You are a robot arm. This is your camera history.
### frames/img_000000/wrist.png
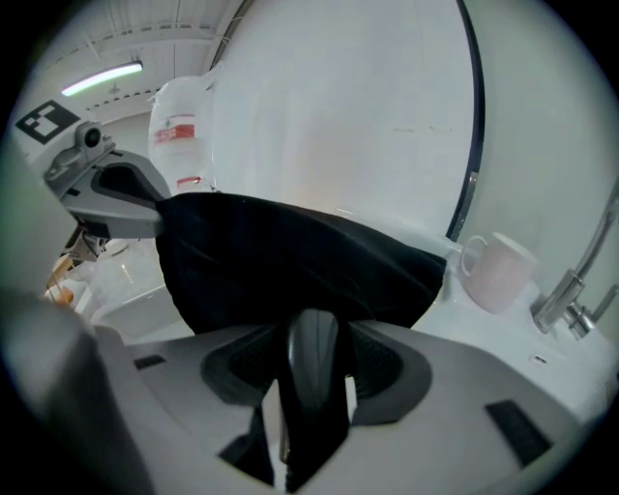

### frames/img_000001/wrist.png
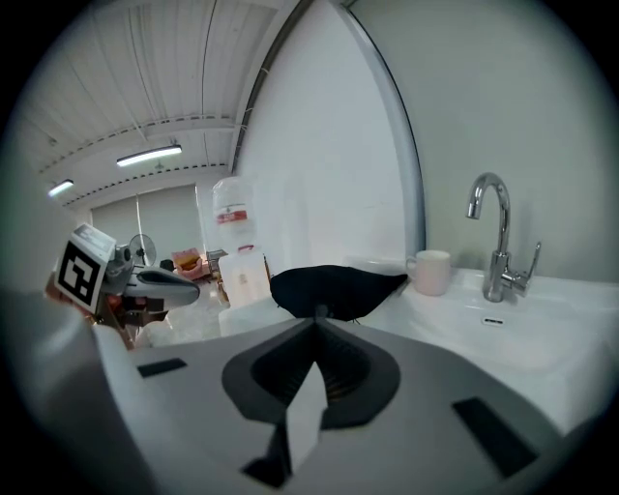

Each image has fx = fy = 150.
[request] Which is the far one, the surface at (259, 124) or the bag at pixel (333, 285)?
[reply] surface at (259, 124)
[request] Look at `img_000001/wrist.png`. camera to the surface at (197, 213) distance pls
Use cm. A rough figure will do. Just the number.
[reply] 306
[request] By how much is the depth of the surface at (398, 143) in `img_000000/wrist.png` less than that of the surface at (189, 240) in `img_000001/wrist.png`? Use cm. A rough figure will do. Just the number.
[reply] 275
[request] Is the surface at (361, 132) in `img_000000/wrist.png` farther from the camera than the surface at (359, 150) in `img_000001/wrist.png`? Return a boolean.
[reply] false
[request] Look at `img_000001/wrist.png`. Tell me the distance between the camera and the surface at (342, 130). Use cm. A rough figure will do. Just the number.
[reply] 50
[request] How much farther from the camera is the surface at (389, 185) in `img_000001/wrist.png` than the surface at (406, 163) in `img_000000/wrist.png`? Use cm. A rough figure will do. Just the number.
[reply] 18
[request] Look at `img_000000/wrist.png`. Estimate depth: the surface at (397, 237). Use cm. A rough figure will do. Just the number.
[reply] 27
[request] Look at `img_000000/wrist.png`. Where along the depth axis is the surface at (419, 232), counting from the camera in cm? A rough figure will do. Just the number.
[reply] 25
